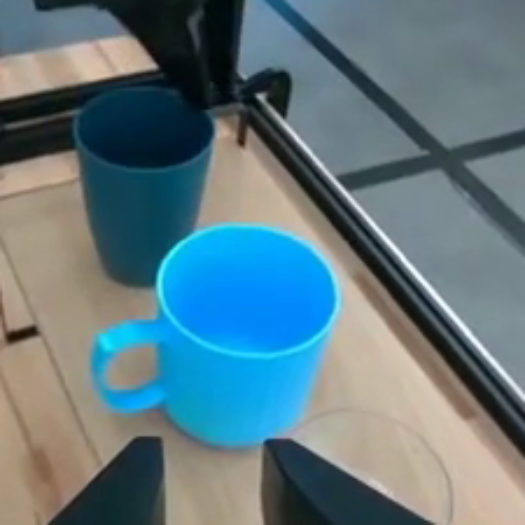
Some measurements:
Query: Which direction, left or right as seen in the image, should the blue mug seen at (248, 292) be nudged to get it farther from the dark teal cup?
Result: Right
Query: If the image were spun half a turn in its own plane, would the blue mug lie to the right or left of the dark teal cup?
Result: Left
